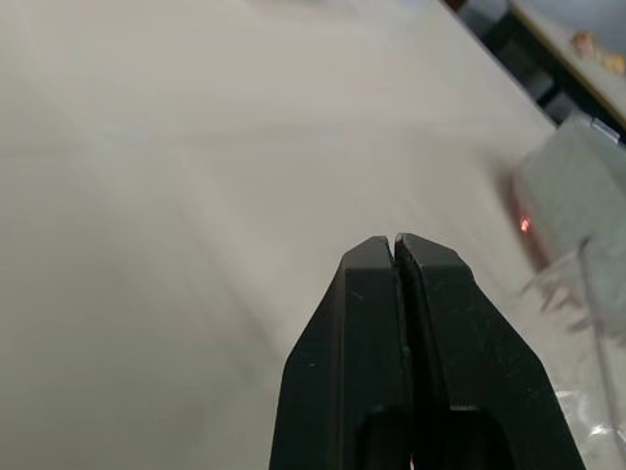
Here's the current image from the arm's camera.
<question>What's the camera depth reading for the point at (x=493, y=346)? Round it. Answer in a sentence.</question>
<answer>The camera is 6 centimetres from the point at (x=493, y=346).</answer>
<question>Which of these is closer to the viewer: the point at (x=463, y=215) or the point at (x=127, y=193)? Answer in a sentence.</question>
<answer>The point at (x=127, y=193) is closer to the camera.</answer>
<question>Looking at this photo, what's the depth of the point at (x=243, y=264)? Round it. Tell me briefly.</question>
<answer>18 centimetres, roughly.</answer>
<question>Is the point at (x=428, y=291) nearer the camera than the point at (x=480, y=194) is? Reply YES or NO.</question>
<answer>YES</answer>
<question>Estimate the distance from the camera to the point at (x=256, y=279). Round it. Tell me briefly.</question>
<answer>Depth: 18 centimetres.</answer>
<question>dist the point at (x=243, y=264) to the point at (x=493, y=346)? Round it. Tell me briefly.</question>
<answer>approx 13 centimetres</answer>
